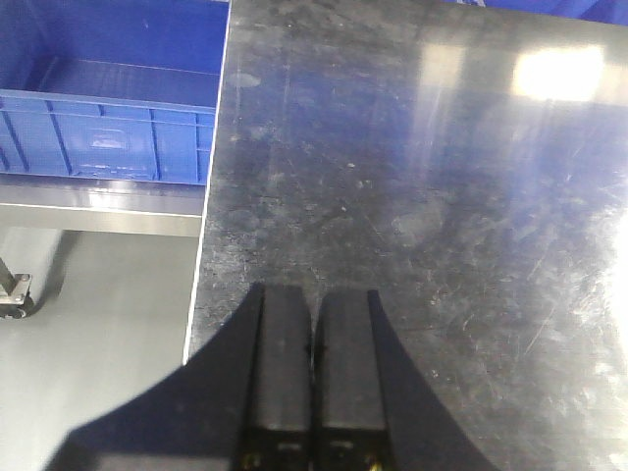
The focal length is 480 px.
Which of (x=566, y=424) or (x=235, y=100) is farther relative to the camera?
(x=235, y=100)

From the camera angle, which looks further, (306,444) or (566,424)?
(566,424)

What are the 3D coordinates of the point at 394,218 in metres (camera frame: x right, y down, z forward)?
(0.057, 0.002, 0.307)

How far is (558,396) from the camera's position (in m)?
0.247

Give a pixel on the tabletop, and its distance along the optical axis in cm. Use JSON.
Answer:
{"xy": [413, 195], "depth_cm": 32.2}

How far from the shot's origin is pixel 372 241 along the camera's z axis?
0.293m

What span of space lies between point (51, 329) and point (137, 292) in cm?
18.6

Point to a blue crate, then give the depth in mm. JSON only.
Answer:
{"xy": [107, 129], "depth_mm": 708}

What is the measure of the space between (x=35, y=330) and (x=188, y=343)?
96.2cm

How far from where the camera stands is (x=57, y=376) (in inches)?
38.47

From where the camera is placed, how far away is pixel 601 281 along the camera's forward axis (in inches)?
11.65

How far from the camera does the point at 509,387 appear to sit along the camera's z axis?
247 mm

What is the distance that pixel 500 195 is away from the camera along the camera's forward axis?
0.331 metres

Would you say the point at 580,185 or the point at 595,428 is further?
the point at 580,185

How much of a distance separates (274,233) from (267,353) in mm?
198

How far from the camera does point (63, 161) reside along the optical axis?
2.480 ft

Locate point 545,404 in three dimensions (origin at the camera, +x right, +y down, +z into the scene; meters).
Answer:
(0.119, 0.094, 0.243)

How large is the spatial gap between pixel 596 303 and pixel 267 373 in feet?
0.879

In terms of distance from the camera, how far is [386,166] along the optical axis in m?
0.336
